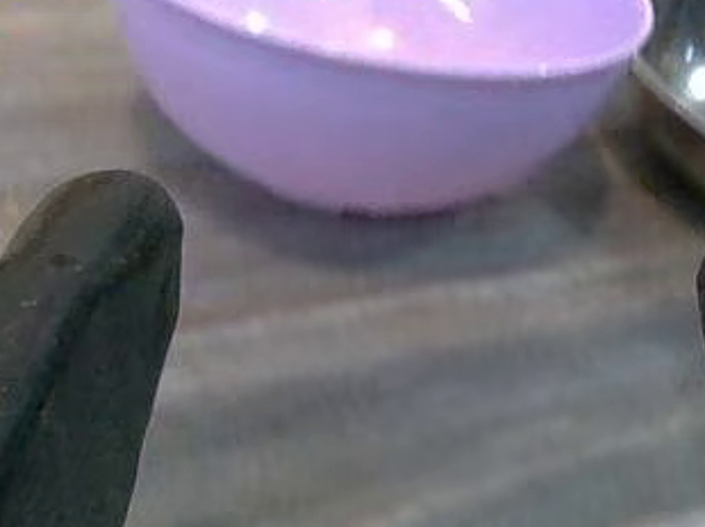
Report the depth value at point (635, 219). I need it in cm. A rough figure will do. ~27 cm
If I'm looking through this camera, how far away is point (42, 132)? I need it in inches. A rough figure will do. ~10 in
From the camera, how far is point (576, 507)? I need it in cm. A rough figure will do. ~18 cm
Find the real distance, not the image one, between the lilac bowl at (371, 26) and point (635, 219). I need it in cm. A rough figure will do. ~10 cm
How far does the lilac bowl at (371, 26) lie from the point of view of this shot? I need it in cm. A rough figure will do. ~29 cm
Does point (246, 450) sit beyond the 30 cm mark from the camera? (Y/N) N
